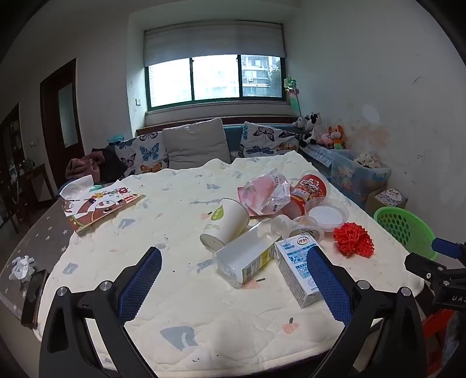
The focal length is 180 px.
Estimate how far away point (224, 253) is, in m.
0.252
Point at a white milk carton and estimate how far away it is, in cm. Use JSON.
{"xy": [296, 267], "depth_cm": 22.1}
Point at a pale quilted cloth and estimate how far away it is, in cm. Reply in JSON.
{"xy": [181, 302], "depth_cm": 22.1}
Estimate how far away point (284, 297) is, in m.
0.220
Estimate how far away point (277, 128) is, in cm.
170.3
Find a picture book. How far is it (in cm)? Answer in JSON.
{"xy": [96, 206], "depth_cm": 44.3}
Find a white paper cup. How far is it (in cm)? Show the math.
Position in the image: (225, 222)
Endpoints: (209, 250), (239, 203)
Apparent size = √((239 - 209)² + (250 - 203)²) = 56 px
Physical size ≈ 10.0 cm
Depth = focal length · physical size / apparent size = 180 · 10.0 / 56 = 32.1 cm
